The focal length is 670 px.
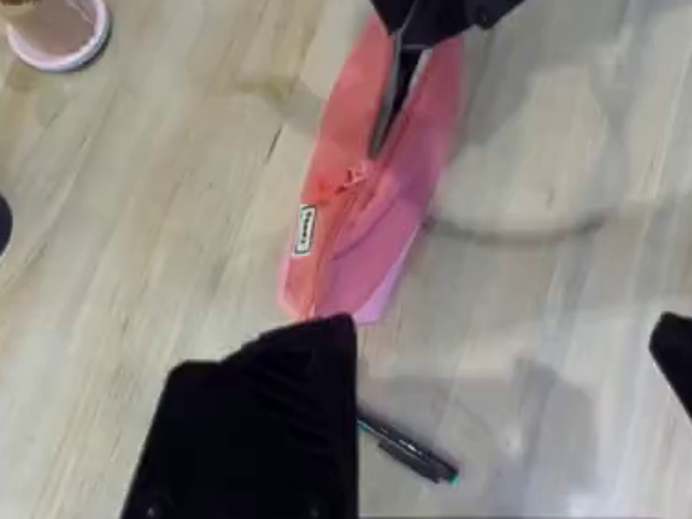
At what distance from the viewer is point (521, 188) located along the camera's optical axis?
0.494 meters

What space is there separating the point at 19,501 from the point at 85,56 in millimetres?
336

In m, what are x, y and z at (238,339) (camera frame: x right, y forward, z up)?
(-0.077, 0.480, -0.058)

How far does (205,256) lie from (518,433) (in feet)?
0.840

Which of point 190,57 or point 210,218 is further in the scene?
point 190,57

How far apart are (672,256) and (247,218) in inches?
12.13

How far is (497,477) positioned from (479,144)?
0.241 m

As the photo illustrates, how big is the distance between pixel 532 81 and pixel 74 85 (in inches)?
14.19

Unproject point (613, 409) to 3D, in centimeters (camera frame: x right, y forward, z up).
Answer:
(18.2, 44.9, -10.2)

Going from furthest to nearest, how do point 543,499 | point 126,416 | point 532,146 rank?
point 532,146 → point 126,416 → point 543,499

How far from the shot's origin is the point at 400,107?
422 mm

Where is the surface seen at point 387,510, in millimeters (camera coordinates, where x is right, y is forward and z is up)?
(28, 443, -168)

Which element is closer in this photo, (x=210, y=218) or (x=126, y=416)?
(x=126, y=416)

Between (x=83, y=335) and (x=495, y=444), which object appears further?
(x=83, y=335)

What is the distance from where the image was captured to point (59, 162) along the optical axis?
52.7 centimetres

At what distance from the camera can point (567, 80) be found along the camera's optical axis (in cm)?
51.4

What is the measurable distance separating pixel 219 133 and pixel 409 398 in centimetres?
24.8

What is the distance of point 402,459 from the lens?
44.2cm

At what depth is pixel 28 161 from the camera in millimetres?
530

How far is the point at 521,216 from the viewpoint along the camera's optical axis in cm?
48.9

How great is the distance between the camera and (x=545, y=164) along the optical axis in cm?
49.8

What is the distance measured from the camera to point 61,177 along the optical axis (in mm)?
524

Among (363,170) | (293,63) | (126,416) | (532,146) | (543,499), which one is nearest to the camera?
(363,170)
